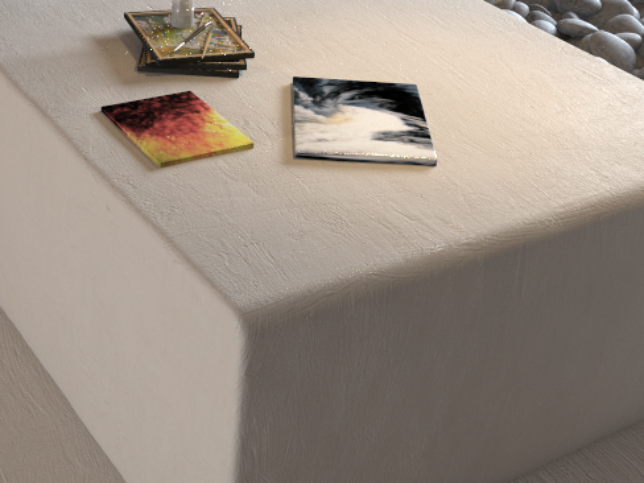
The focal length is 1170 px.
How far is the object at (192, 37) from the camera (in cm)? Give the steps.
Endpoints: (175, 51), (214, 19)
Actual size ≈ 10.8 cm
Size in the image = sqrt((214 - 175)^2 + (51 - 19)^2) = 50 px
Depth = focal length * actual size / size in the image = 1170 * 10.8 / 50 = 252.7 cm
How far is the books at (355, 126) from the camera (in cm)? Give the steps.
Endpoints: (291, 118), (428, 126)
Actual size ≈ 26.8 cm
Size in the image = sqrt((428 - 291)^2 + (126 - 118)^2) = 137 px
Depth = focal length * actual size / size in the image = 1170 * 26.8 / 137 = 228.9 cm
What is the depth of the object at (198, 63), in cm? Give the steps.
Endpoints: (139, 55), (245, 69)
Actual size ≈ 23.3 cm
Size in the image = sqrt((245 - 139)^2 + (69 - 55)^2) = 107 px
Depth = focal length * actual size / size in the image = 1170 * 23.3 / 107 = 254.8 cm
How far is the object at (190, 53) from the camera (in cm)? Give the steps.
Endpoints: (145, 45), (253, 52)
Actual size ≈ 23.4 cm
Size in the image = sqrt((253 - 145)^2 + (52 - 45)^2) = 108 px
Depth = focal length * actual size / size in the image = 1170 * 23.4 / 108 = 253.5 cm
